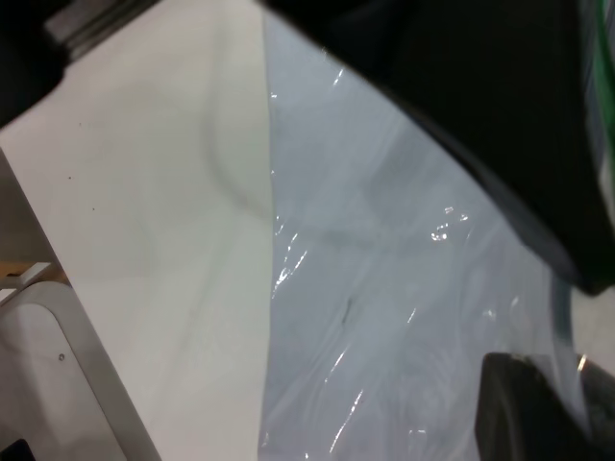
- farther one between the spot at pixel (33,340) and the spot at pixel (229,435): The spot at pixel (33,340)
